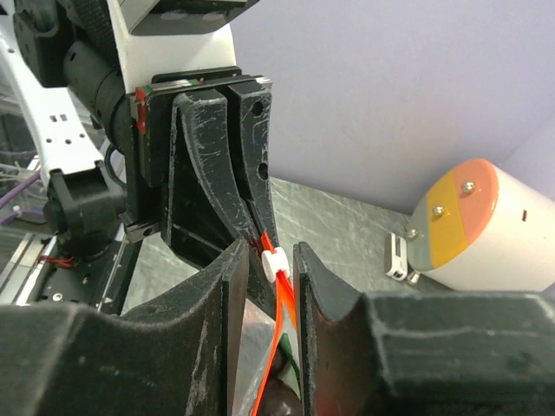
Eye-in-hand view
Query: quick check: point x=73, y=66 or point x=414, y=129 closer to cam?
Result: Point x=73, y=66.
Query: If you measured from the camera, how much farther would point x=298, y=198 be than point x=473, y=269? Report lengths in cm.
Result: 15.1 cm.
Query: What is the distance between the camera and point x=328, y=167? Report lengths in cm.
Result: 77.1 cm.
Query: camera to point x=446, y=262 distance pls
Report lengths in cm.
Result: 58.4 cm.
